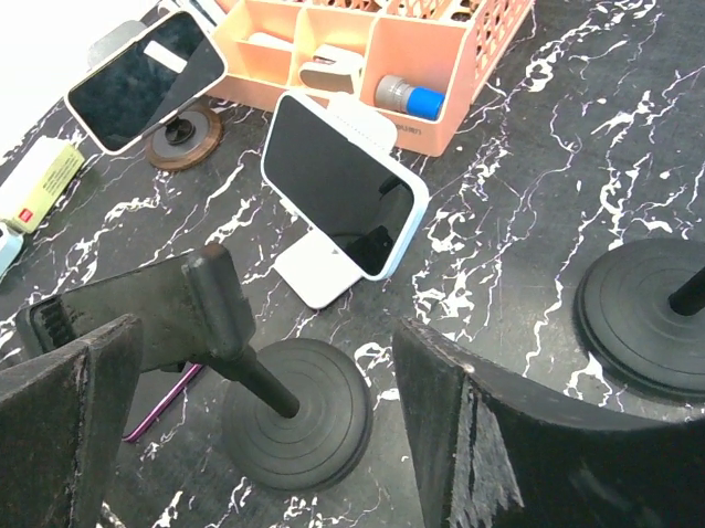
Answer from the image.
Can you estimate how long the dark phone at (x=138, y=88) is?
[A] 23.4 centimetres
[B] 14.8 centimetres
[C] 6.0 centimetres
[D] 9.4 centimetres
[B]
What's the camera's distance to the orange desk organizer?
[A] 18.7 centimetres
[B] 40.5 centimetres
[B]
